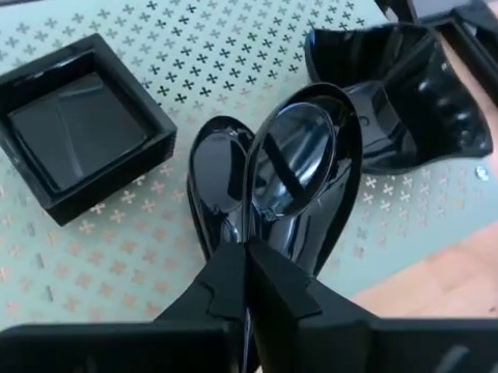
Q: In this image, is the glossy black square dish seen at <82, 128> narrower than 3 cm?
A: no
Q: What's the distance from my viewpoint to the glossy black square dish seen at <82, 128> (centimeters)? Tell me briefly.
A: The camera is 14.7 cm from the glossy black square dish seen at <82, 128>.
